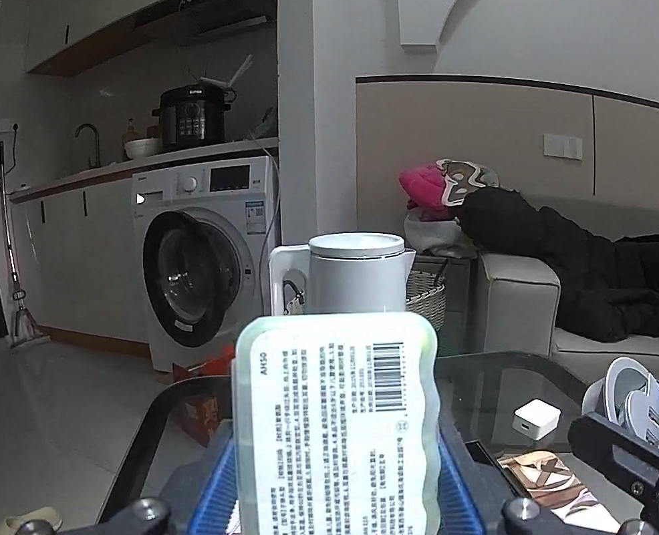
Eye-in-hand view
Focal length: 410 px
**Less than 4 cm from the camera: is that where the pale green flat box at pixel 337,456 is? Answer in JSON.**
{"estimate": false}

